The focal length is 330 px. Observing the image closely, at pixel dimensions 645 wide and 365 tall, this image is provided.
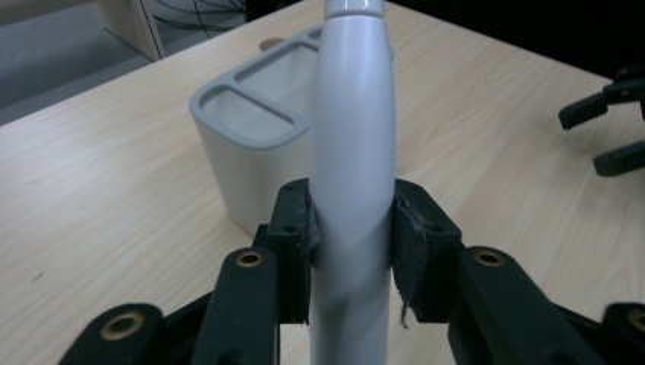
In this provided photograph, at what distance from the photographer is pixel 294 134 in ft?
0.591

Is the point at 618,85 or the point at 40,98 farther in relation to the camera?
the point at 40,98

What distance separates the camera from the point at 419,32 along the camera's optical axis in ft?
1.704

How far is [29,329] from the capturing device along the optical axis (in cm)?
21.3

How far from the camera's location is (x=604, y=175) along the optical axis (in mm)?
284

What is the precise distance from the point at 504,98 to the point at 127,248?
44.4cm

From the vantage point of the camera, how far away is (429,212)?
83 millimetres

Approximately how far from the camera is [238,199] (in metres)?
0.231

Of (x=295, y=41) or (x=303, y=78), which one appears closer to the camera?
(x=295, y=41)

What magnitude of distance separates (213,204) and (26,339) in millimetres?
146

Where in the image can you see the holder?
[251, 137]

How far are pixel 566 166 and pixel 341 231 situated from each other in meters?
0.356

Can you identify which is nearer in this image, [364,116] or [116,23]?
[364,116]

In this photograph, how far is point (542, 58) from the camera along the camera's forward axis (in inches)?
19.28

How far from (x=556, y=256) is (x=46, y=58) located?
203.8 centimetres

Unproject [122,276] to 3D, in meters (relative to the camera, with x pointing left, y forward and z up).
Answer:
(0.146, 0.239, -0.068)

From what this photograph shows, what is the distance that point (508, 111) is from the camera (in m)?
0.398

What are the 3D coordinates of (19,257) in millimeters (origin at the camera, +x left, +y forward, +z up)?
(226, 244, -56)

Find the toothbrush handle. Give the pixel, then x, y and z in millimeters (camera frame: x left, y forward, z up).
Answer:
[353,160], at (-8, 87, 6)
